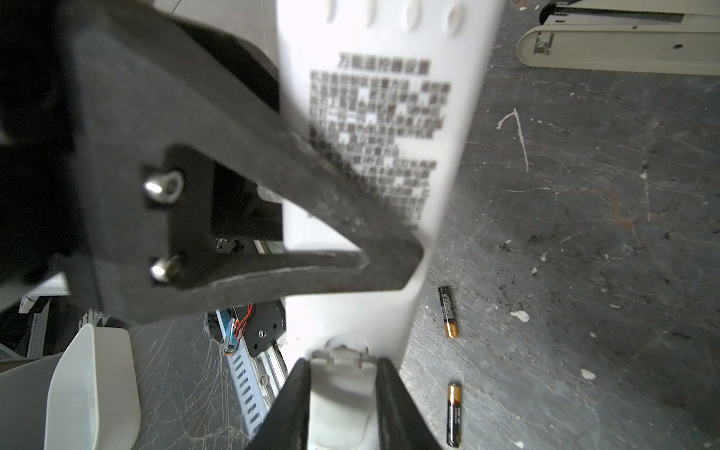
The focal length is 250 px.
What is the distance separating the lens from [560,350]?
20.0 cm

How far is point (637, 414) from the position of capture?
6.79 inches

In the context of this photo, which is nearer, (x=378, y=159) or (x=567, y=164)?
(x=378, y=159)

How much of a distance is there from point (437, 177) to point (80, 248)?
0.084 metres

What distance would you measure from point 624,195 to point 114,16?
0.313 m

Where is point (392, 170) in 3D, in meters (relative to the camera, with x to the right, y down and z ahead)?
(0.012, -0.013, 0.063)

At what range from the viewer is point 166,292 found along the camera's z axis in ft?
0.209

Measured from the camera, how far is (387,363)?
86mm

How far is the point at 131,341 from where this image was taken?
51.0 cm

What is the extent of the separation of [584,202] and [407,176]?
0.246 metres

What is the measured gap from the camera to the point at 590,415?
0.599 feet

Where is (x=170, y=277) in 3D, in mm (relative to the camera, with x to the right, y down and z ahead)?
(-43, 12, 63)

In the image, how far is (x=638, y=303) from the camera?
0.186 m

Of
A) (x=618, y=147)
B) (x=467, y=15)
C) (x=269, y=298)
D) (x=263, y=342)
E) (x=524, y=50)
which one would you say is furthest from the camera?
(x=263, y=342)

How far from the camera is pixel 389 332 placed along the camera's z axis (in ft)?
0.284

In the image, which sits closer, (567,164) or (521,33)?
(567,164)

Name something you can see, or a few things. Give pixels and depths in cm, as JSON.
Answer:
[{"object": "remote control", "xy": [351, 319], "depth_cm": 8.5}, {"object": "printed label", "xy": [383, 132], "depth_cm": 5.9}]

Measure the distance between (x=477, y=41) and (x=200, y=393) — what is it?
487 mm
